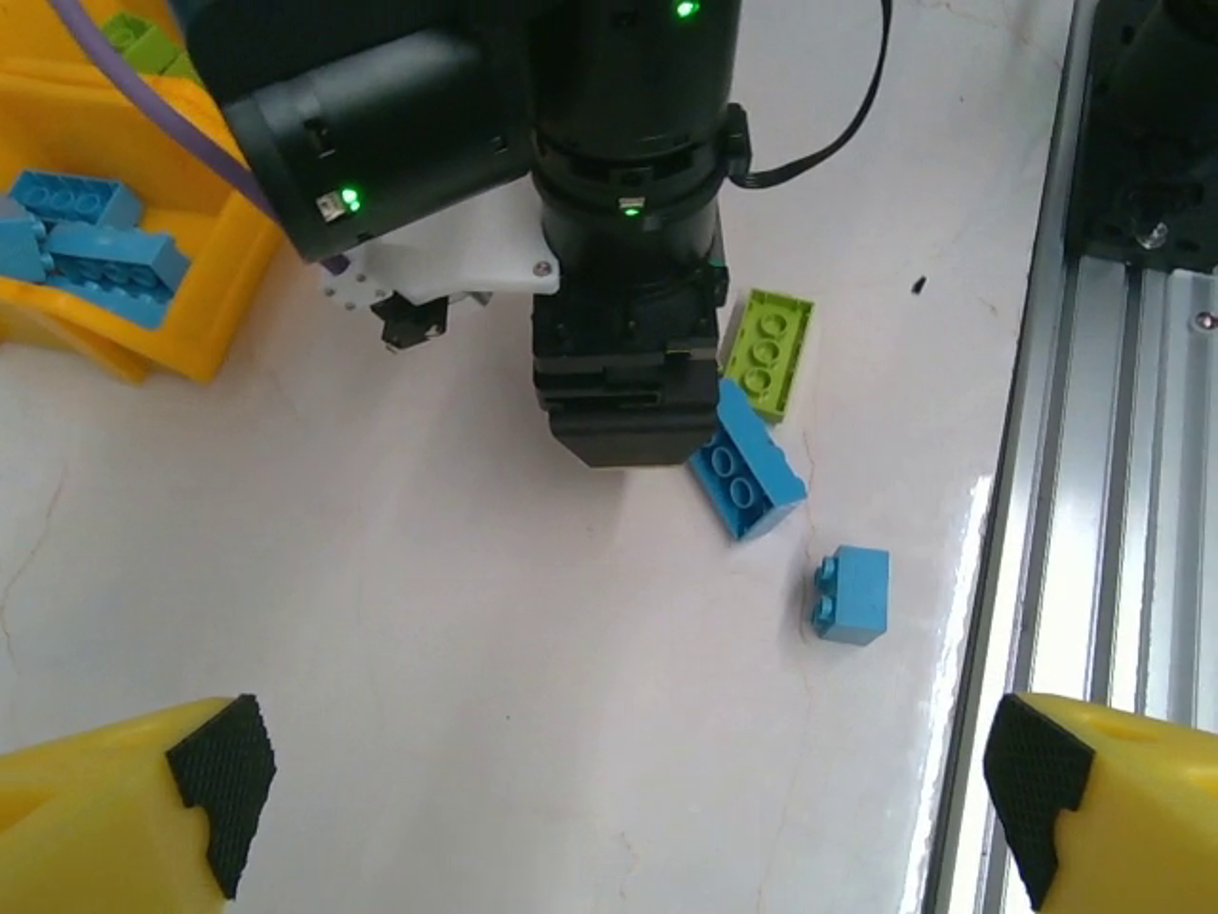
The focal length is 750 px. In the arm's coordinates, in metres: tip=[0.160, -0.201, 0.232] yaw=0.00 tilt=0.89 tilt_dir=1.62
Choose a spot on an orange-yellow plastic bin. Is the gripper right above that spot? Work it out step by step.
Orange-yellow plastic bin: pixel (65, 122)
Where the gripper would land: (661, 783)
Gap right in the image ≈ -0.289 m
Gap up in the image ≈ 0.306 m
Image right, in the arm's axes = (cos(yaw), sin(yaw)) = (cos(0.00), sin(0.00)) = (1.000, 0.000)
Image up, in the arm's axes = (-sin(yaw), cos(yaw)) = (0.000, 1.000)
Move = gap right * image right + gap up * image up = -0.289 * (1.000, 0.000) + 0.306 * (0.000, 1.000) = (-0.289, 0.306) m
Target = tip + move = (0.160, -0.201) + (-0.289, 0.306) = (-0.129, 0.105) m
Length of the move = sqrt((-0.289)^2 + 0.306^2) = 0.421 m
Lined up (within 0.02 m)? 0.421 >= 0.02, so no
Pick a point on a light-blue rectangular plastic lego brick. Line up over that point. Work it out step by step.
Light-blue rectangular plastic lego brick: pixel (750, 484)
Where the gripper would land: (661, 783)
Gap right in the image ≈ 0.041 m
Gap up in the image ≈ 0.112 m
Image right, in the arm's axes = (cos(yaw), sin(yaw)) = (cos(0.00), sin(0.00)) = (1.000, 0.000)
Image up, in the arm's axes = (-sin(yaw), cos(yaw)) = (0.000, 1.000)
Move = gap right * image right + gap up * image up = 0.041 * (1.000, 0.000) + 0.112 * (0.000, 1.000) = (0.041, 0.112) m
Target = tip + move = (0.160, -0.201) + (0.041, 0.112) = (0.201, -0.089) m
Length of the move = sqrt(0.041^2 + 0.112^2) = 0.119 m
Lined up to begin with (within 0.02 m)? 0.119 >= 0.02, so no
